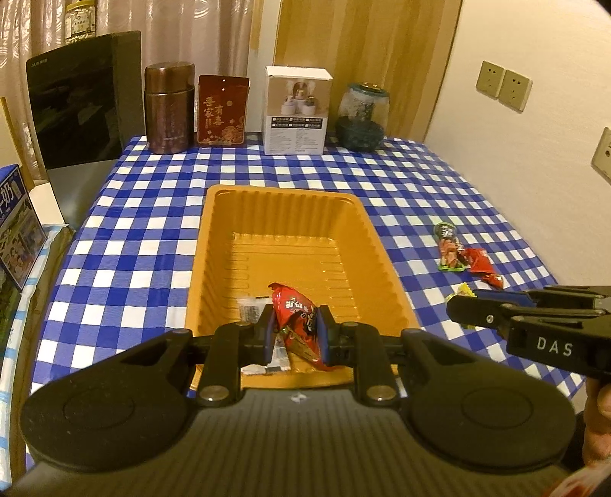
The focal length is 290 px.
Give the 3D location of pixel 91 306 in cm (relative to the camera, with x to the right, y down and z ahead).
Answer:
(-24.8, 7.8, 27.2)

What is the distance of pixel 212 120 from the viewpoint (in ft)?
1.852

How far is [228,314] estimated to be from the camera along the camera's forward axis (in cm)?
30.7

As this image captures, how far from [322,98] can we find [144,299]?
19.82 inches

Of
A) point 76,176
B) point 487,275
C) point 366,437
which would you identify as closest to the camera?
point 366,437

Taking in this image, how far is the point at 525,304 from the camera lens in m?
0.149

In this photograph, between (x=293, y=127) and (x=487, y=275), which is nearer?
(x=487, y=275)

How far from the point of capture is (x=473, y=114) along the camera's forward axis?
0.614m

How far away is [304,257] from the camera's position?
1.302ft

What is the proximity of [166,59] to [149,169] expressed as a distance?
1.105m

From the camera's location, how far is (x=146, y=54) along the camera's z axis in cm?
108.8

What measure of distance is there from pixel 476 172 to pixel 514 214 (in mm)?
166

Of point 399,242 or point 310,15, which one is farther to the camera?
point 310,15

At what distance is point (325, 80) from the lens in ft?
1.701

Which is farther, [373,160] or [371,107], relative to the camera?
[373,160]

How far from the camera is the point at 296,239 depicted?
0.422 metres

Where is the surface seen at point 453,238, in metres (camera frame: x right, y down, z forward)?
(0.266, -0.005, 0.432)

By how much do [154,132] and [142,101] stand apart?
0.460m

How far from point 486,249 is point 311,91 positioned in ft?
1.553

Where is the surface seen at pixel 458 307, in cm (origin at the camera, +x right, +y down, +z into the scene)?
(11.3, 4.6, 17.3)

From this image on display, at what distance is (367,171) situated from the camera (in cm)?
61.7

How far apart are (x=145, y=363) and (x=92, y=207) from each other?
0.458 m

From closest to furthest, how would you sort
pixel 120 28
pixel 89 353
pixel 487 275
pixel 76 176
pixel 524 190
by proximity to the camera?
pixel 89 353
pixel 487 275
pixel 524 190
pixel 76 176
pixel 120 28
